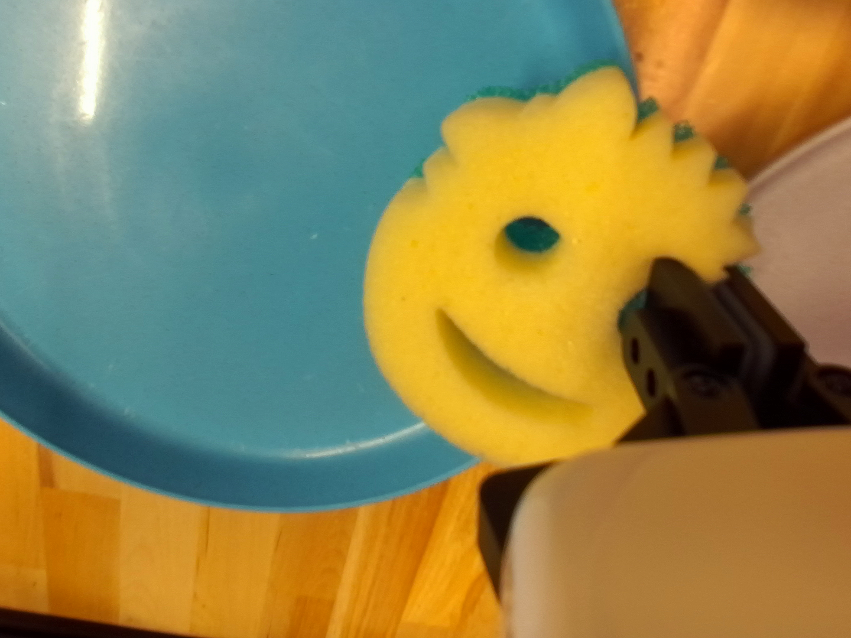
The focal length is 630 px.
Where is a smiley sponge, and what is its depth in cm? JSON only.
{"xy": [563, 194], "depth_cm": 14.3}
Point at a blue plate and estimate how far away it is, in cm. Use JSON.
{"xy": [149, 153], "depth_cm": 20.7}
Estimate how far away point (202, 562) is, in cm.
30.5
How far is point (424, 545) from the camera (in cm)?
29.9
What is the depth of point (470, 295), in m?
0.155
